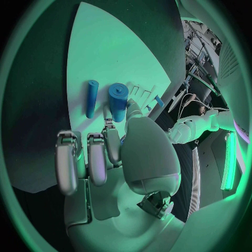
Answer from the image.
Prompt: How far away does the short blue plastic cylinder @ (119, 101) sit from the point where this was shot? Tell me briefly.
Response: 10.6 cm or so.

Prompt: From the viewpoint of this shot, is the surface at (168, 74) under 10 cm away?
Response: nope

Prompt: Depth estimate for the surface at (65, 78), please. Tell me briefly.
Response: Around 6.0 cm.

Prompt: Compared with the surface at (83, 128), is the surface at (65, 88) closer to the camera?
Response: yep

